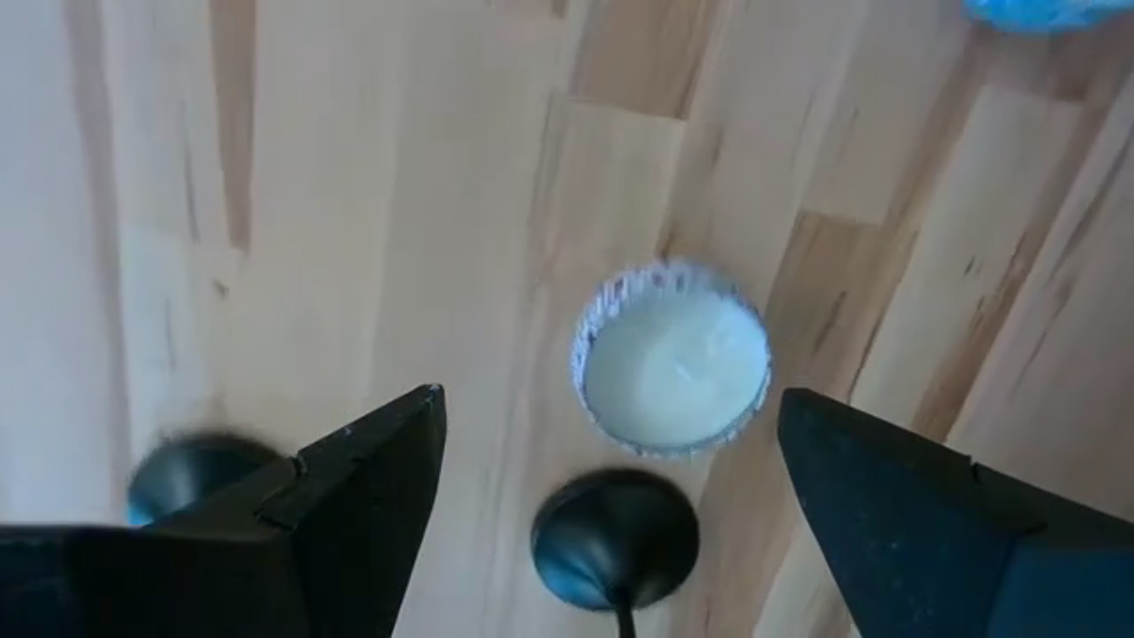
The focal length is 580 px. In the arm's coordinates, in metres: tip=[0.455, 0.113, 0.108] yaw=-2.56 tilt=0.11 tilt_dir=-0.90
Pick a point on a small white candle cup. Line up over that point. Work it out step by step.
Small white candle cup: at (674, 362)
Going straight down, the gripper lands at: (607, 335)
Gap right in the image ~ 0.022 m
Gap up in the image ~ -0.010 m
Image right, in the arm's axes = (cos(yaw), sin(yaw)) = (cos(-2.56), sin(-2.56)) = (-0.836, -0.549)
Image up, in the arm's axes = (-sin(yaw), cos(yaw)) = (0.549, -0.836)
Move = gap right * image right + gap up * image up = 0.022 * (-0.836, -0.549) + (-0.010) * (0.549, -0.836) = (-0.024, -0.004) m
Goal = tip + move = (0.455, 0.113) + (-0.024, -0.004) = (0.431, 0.109) m
Distance to move = sqrt((-0.024)**2 + (-0.004)**2) = 0.024 m
Already lined up (within 0.02 m)? 0.024 >= 0.02, so no
